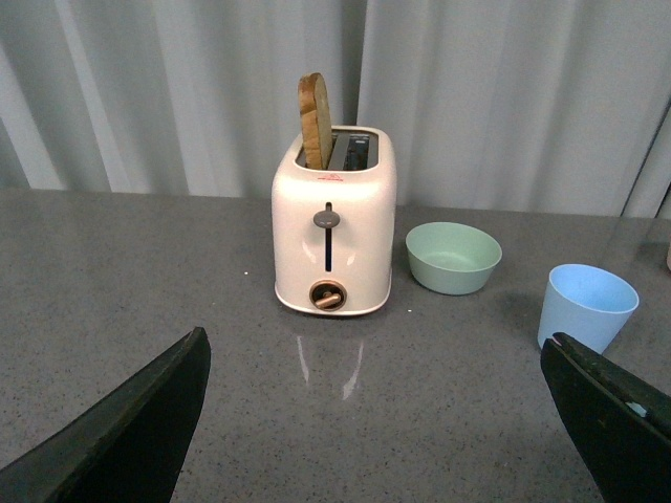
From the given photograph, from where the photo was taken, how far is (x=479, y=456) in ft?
1.09

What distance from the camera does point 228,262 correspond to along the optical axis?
1.873ft

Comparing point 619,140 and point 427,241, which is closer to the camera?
point 427,241

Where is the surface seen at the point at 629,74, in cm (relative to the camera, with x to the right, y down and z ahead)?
(42.1, -26.1, 59.2)

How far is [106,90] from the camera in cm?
65.5

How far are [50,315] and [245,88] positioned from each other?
0.43 meters

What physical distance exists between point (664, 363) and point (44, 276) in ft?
2.40

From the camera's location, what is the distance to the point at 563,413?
0.09 meters

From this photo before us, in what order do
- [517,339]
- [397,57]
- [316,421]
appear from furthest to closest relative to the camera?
1. [397,57]
2. [517,339]
3. [316,421]

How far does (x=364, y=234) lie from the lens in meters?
0.40

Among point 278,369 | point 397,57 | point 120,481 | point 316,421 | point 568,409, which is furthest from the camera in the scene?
point 397,57

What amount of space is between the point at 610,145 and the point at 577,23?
194 mm

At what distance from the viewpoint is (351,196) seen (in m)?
0.39

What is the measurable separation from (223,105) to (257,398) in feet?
1.58

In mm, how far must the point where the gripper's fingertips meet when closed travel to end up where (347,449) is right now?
270

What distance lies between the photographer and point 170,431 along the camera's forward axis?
0.08m

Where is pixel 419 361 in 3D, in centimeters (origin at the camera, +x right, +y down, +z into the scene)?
(8.6, 10.4, 42.1)

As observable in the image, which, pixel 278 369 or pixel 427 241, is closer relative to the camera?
pixel 278 369

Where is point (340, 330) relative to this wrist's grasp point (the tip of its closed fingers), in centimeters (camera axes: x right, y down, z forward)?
(-0.3, 5.8, 35.6)

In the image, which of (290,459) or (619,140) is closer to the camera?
(290,459)

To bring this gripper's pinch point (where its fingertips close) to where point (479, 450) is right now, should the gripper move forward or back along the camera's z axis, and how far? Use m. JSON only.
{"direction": "forward", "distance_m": 0.235}

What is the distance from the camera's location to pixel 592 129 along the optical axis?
640 mm

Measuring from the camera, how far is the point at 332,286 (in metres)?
0.43

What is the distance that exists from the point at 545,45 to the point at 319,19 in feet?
1.06

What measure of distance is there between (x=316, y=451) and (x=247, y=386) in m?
0.09

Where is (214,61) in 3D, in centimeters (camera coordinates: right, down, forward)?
(-18.2, -29.7, 62.8)

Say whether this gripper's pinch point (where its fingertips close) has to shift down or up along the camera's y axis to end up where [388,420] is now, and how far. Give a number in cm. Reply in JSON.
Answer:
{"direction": "down", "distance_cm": 12.0}
